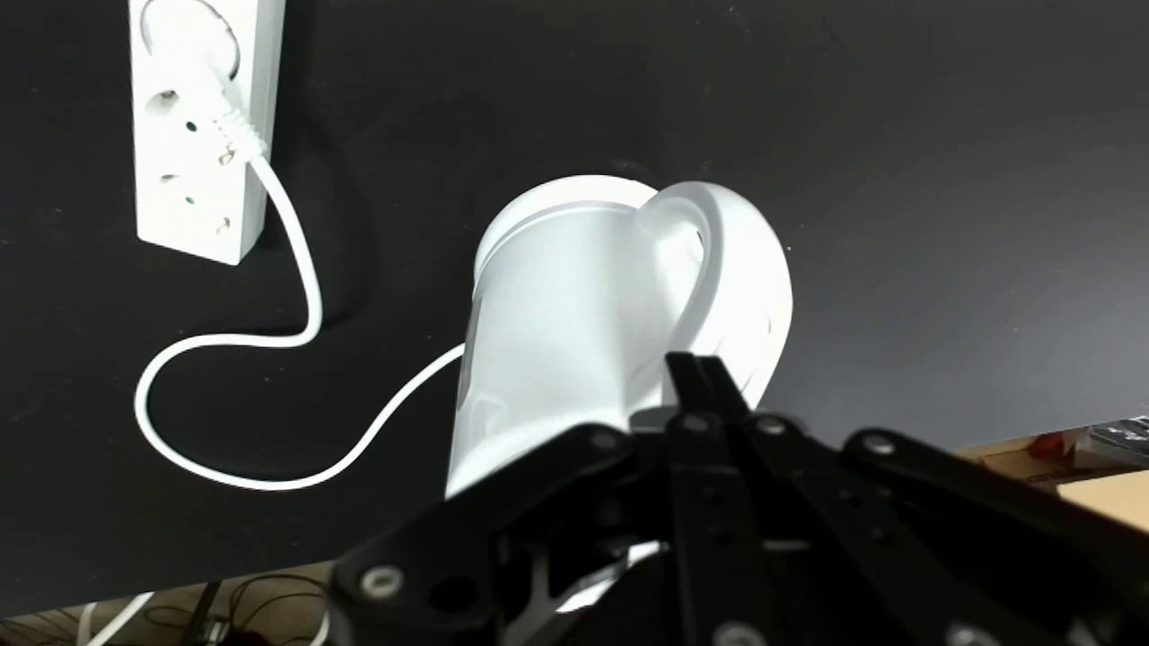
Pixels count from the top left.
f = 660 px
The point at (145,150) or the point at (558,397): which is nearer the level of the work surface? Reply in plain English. The one that's lower is the point at (145,150).
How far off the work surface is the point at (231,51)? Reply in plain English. The point at (231,51) is 43mm above the work surface.
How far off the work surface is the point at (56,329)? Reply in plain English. Measured up from the work surface, the point at (56,329) is at 0mm.
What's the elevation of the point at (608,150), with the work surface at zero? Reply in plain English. Measured up from the work surface, the point at (608,150) is at 0mm.
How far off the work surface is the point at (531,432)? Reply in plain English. Relative to the work surface, the height of the point at (531,432) is 181mm.
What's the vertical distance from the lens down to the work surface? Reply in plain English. The lens's height over the work surface is 335mm.
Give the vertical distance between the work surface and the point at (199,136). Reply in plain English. Relative to the work surface, the height of the point at (199,136) is 25mm.
